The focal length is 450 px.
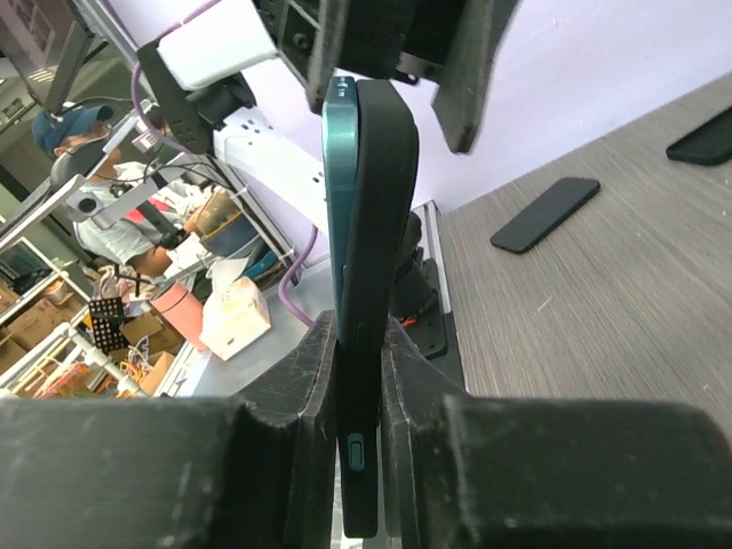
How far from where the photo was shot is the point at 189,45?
1.392 ft

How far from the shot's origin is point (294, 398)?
0.079 meters

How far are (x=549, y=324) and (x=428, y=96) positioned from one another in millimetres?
441

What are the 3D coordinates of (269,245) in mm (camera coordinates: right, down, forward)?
(-192, -56, 876)

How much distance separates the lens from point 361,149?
3.59 inches

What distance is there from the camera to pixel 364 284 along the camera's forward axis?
10.5 cm

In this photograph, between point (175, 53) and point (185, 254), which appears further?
point (185, 254)

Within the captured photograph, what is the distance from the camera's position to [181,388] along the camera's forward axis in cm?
78.1

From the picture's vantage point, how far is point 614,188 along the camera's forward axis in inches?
21.91

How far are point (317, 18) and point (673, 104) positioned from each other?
25.53 inches

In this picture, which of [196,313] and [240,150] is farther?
[196,313]

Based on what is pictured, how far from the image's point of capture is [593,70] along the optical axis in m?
0.677

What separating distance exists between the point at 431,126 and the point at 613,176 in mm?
294

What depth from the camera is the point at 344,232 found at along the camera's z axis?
0.101 metres

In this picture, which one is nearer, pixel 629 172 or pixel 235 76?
pixel 235 76

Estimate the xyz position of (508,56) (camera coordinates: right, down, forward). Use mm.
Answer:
(214, -330, 675)

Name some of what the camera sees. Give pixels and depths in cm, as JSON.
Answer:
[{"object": "matte black phone case", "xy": [382, 228], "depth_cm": 9.8}]

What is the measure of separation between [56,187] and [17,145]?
418.6 centimetres
